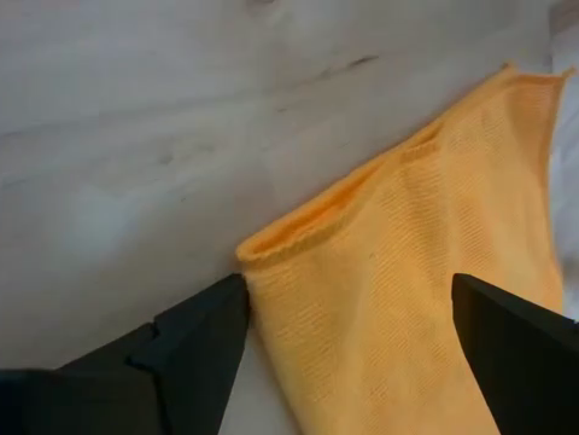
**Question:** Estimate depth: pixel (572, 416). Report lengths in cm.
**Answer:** 6.0 centimeters

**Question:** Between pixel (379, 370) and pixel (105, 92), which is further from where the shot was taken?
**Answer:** Pixel (379, 370)

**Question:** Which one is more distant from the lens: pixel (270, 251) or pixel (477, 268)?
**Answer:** Pixel (477, 268)

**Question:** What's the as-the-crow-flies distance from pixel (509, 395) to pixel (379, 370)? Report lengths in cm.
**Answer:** 5.9 centimeters

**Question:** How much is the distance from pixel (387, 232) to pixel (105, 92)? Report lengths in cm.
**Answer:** 9.1 centimeters

